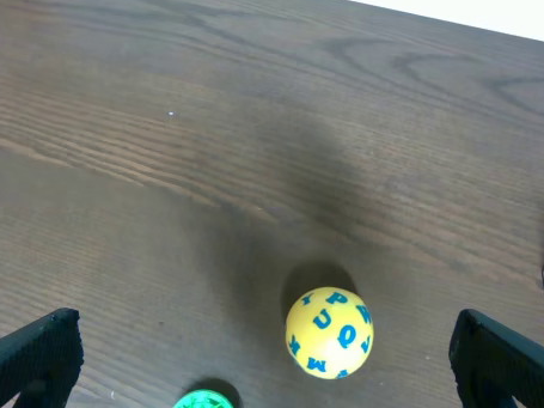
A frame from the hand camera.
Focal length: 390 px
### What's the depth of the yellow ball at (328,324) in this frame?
The depth is 26.6cm.

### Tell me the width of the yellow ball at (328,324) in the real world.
6.1cm wide.

